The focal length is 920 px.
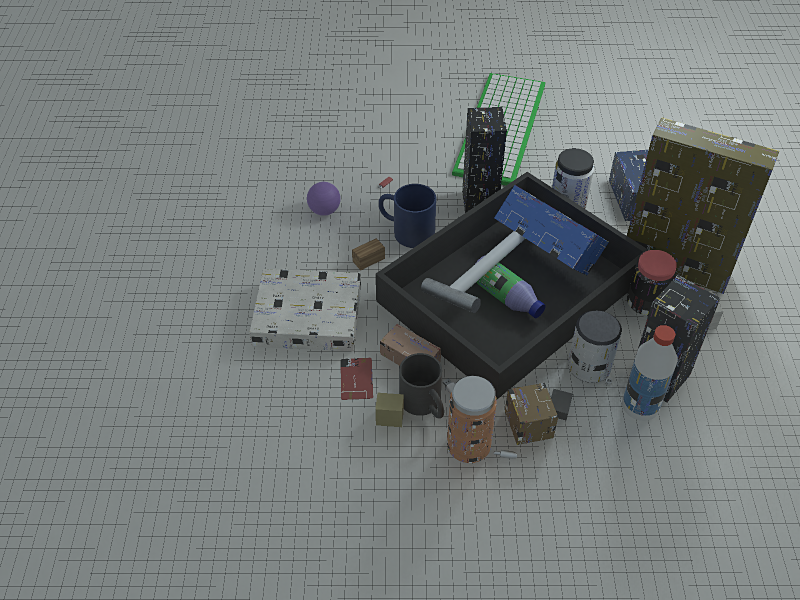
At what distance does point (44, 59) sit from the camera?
2.196 meters

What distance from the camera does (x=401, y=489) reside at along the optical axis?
1436mm

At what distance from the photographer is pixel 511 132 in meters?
1.984

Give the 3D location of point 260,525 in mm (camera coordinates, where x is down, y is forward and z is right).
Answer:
(341, 1397, -211)

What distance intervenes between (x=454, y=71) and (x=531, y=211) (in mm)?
607

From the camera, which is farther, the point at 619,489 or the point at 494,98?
the point at 494,98

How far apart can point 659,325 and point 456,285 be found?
13.81 inches

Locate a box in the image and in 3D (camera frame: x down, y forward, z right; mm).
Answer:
(551, 230), at (-125, 1665, 273)

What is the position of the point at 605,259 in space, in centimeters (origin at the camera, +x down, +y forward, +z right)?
(-7.7, 175.5, 39.0)

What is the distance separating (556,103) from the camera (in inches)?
81.82

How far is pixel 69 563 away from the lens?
53.43 inches

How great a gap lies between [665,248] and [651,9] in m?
0.918

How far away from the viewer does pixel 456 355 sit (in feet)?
5.144

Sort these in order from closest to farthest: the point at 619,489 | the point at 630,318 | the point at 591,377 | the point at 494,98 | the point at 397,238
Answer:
the point at 619,489, the point at 591,377, the point at 630,318, the point at 397,238, the point at 494,98

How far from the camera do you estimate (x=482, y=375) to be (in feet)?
5.040

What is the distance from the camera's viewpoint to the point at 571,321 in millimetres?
1584

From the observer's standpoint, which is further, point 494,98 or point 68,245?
point 494,98

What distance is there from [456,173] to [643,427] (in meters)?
0.677
